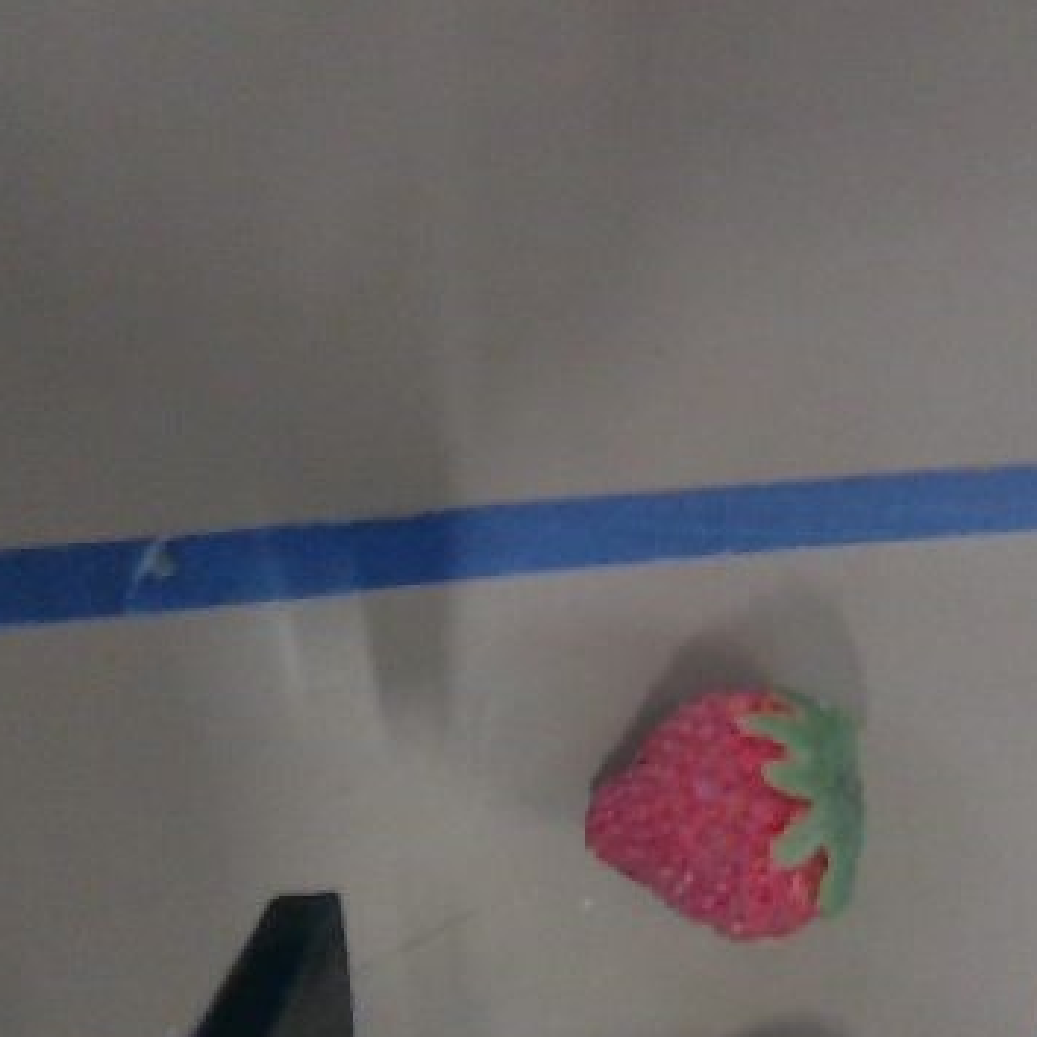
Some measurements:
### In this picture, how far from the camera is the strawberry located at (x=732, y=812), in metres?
0.162 metres

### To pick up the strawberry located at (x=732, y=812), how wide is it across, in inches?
1.4 inches

